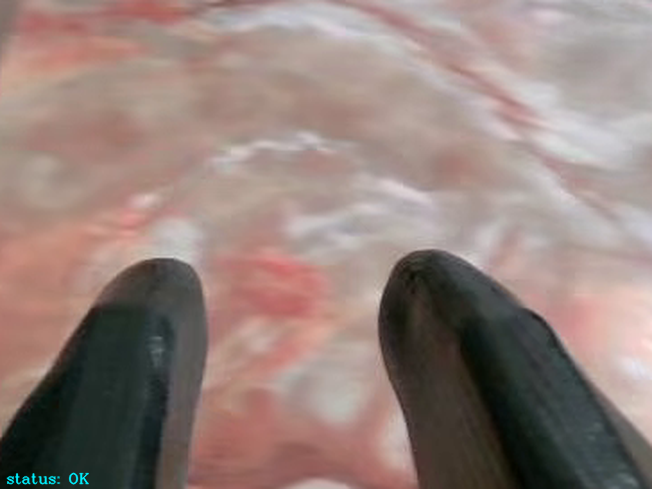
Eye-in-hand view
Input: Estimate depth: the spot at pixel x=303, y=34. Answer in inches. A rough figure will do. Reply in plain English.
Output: Looks like 18 inches.
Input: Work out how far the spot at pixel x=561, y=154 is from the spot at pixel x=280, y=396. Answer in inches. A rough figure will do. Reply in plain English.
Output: Best guess: 8 inches.
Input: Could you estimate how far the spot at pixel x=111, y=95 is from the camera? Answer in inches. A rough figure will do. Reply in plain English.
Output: Somewhere near 15 inches.
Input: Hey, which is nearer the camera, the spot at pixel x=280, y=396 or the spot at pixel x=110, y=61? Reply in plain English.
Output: The spot at pixel x=280, y=396 is in front.
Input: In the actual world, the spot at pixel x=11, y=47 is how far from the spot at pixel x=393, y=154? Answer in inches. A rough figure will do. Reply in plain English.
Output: Around 10 inches, point to point.
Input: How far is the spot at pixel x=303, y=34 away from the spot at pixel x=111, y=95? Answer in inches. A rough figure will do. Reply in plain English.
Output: ~5 inches
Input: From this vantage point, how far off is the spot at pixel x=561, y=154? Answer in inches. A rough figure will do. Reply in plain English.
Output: 15 inches.
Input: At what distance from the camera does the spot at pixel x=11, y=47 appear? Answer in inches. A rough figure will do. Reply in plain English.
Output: About 17 inches from the camera.
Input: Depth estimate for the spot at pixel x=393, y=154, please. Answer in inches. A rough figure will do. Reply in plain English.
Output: Estimated at 15 inches.
